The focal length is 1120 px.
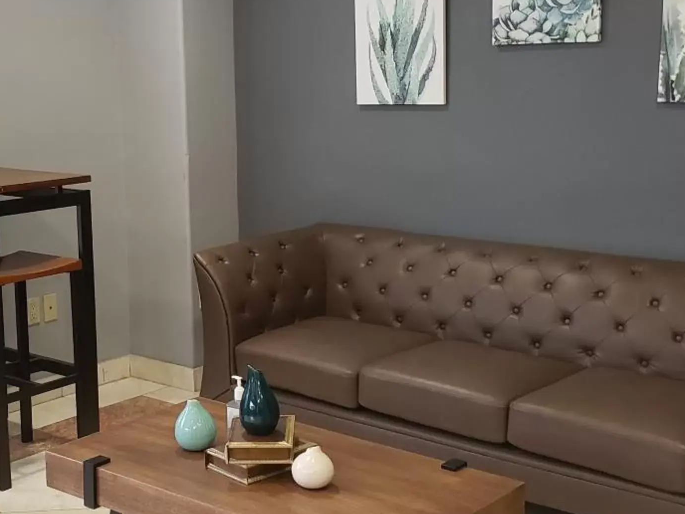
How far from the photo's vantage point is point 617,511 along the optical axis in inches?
127

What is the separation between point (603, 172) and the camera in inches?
154

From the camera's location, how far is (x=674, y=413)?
127 inches

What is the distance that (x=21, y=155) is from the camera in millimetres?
4493

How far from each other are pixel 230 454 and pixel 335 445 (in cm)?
36

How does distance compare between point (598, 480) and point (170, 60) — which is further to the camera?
point (170, 60)

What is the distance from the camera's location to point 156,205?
479 centimetres

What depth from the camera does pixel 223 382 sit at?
13.4 feet

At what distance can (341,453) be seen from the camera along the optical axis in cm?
290

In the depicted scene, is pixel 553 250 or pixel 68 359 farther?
pixel 68 359

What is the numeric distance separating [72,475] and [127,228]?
2213mm

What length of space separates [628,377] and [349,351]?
3.02 feet

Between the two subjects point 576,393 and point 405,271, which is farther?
point 405,271

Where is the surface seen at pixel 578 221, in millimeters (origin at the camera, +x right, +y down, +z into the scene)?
(820, -126, 3993)

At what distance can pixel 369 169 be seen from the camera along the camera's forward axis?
14.9ft

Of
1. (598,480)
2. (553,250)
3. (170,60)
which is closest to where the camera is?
(598,480)

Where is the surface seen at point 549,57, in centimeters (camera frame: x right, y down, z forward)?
(72, -70, 397)

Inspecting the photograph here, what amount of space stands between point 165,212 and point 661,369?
2172 millimetres

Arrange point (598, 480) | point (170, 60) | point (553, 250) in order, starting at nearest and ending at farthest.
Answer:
point (598, 480) → point (553, 250) → point (170, 60)

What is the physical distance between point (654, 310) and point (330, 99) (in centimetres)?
163

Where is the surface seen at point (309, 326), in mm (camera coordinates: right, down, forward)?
(-127, 262, 4212)

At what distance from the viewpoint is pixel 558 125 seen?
3.98 meters

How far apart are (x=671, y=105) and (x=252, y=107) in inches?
72.5
